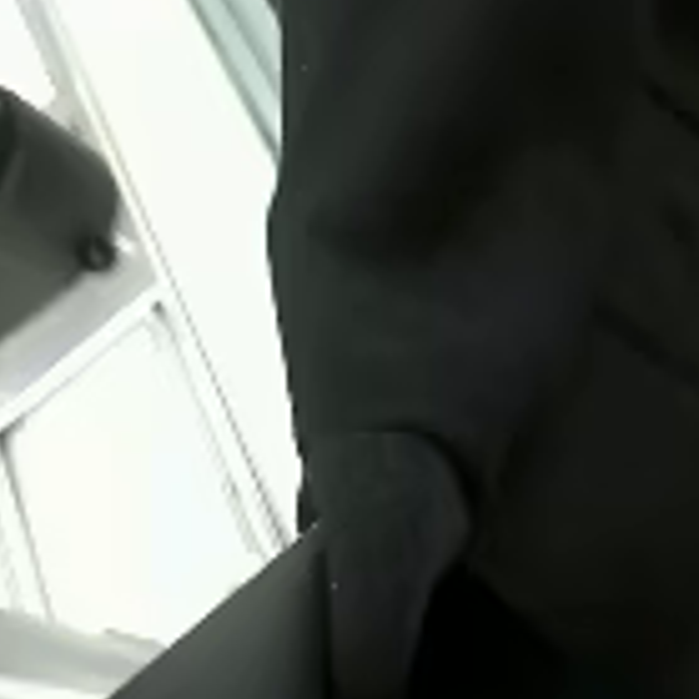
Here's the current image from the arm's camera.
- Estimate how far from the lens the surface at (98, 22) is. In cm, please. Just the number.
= 75.6
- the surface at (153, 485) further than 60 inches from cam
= Nope
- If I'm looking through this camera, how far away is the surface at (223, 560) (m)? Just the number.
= 0.534
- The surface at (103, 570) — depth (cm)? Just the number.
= 57.5
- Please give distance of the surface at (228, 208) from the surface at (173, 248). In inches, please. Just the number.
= 1.5
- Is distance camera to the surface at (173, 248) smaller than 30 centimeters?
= Nope
